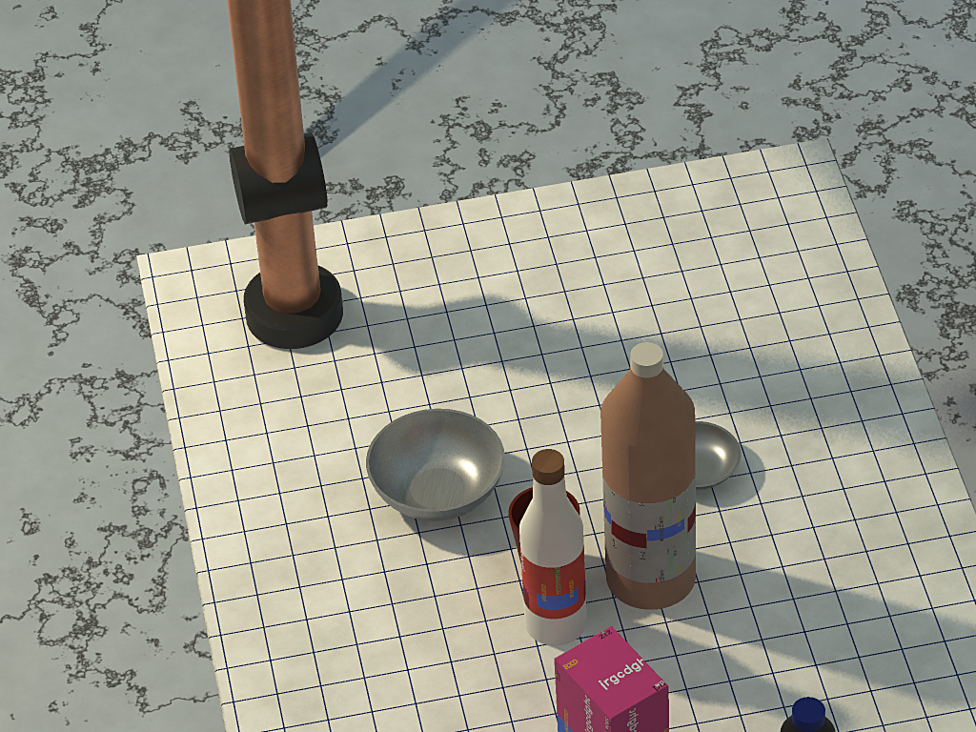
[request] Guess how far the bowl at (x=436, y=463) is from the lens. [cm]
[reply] ~360 cm.
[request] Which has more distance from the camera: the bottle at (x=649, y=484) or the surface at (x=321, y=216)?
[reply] The surface at (x=321, y=216).
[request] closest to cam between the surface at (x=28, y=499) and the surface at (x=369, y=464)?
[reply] The surface at (x=369, y=464).
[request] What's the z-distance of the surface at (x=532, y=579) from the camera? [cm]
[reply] ~337 cm.
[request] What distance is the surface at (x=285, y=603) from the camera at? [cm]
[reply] ~348 cm.
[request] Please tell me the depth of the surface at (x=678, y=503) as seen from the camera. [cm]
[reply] ~336 cm.
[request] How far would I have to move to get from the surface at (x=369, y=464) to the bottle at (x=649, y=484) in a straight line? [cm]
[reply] ~35 cm.
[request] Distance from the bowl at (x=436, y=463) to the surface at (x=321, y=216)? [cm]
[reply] ~159 cm.
